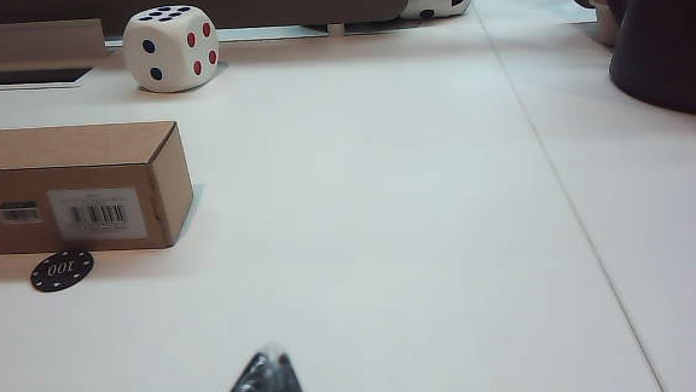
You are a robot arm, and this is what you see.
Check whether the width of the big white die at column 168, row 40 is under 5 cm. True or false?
False.
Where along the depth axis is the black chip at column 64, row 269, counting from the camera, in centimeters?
Approx. 36.4 cm.
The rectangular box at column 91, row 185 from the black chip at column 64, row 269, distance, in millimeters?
Approx. 60 mm.
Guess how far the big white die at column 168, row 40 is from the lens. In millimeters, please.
Approx. 600 mm.
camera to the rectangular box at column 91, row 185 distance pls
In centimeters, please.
Approx. 35.7 cm.
